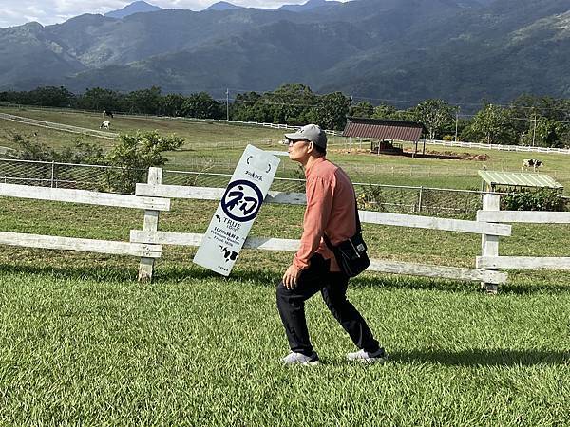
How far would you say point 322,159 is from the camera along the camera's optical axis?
473 cm

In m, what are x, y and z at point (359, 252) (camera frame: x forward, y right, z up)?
(4.77, 0.54, -0.29)

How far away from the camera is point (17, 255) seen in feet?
32.7

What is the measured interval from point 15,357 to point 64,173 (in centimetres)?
2207

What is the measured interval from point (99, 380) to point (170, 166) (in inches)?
1428

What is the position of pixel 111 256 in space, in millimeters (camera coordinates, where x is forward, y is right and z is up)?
(10344, -2739, -683)

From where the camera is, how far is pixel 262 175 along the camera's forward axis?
25.1ft

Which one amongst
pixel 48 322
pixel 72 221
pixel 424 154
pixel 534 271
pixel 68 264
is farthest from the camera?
pixel 424 154

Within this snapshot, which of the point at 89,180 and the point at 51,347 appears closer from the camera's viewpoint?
the point at 51,347

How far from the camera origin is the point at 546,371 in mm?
4918

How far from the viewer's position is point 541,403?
14.1 feet

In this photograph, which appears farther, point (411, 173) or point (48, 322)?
point (411, 173)

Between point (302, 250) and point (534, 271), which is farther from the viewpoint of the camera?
point (534, 271)

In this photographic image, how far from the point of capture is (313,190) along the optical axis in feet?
15.1

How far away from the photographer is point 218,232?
7.73 meters

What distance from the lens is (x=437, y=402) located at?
13.9 feet

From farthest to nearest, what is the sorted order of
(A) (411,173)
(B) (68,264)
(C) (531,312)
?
(A) (411,173), (B) (68,264), (C) (531,312)

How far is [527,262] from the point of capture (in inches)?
324

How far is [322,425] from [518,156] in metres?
76.8

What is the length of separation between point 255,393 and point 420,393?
1.11m

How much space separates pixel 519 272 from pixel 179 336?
24.2ft

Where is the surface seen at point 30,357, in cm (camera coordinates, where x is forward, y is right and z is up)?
(485, -188, -107)

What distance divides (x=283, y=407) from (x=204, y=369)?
2.90ft
